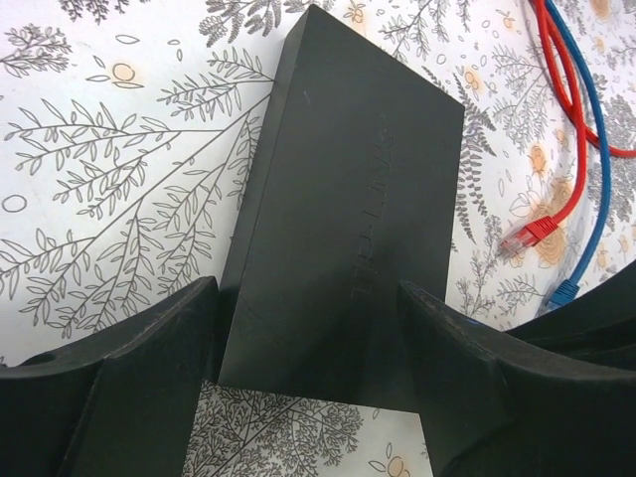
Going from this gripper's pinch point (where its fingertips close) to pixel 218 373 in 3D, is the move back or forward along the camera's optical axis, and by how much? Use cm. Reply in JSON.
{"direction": "back", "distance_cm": 2.4}

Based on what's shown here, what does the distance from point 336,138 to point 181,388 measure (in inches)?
4.30

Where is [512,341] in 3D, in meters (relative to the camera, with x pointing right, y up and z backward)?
(0.046, -0.023, -0.089)

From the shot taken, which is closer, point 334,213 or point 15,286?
point 15,286

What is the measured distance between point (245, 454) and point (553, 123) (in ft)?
1.048

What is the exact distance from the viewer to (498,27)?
0.933 ft

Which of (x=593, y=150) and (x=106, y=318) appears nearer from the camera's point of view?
(x=106, y=318)

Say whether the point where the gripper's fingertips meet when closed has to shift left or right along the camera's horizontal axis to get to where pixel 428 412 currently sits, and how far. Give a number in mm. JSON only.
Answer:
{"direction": "right", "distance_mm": 36}

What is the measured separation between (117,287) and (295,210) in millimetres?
69

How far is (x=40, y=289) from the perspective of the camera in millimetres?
126

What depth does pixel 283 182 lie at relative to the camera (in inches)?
5.74

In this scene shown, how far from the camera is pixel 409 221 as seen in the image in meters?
0.176

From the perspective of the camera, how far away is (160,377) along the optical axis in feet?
0.313

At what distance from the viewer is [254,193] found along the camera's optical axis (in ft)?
0.489

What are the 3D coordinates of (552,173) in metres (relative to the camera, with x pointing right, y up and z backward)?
(0.184, 0.052, -0.294)

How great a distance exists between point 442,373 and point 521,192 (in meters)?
0.215

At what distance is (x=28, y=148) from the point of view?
12.9 centimetres

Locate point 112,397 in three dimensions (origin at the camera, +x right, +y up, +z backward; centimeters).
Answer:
(-3.7, -2.9, -7.3)

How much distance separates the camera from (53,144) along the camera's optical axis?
133 mm

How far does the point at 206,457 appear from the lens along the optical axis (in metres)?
0.144

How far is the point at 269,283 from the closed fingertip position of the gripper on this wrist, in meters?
0.018

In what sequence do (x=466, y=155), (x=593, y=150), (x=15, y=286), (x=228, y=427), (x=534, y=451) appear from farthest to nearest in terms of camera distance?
(x=593, y=150), (x=466, y=155), (x=228, y=427), (x=15, y=286), (x=534, y=451)

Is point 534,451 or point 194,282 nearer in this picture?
point 534,451

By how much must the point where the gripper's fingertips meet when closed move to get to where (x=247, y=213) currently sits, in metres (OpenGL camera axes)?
(-0.022, 0.029, 0.000)

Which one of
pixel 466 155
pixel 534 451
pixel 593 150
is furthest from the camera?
pixel 593 150

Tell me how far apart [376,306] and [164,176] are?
3.88 inches

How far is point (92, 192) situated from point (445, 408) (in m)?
0.133
